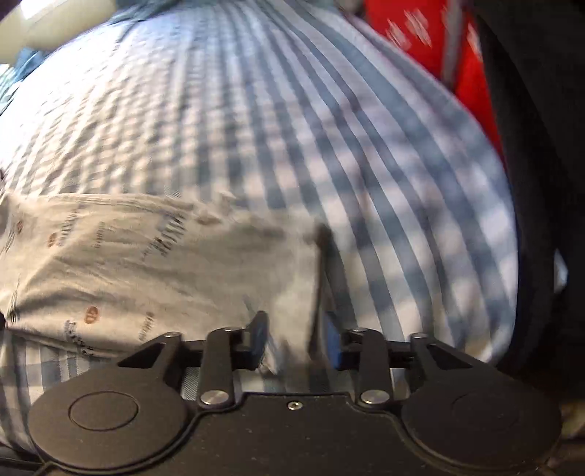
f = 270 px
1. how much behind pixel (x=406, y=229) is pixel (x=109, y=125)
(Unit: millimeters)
about 71 millimetres
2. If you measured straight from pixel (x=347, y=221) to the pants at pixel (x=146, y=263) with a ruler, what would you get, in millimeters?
about 169 millimetres
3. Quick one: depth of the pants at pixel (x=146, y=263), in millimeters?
about 201 millimetres
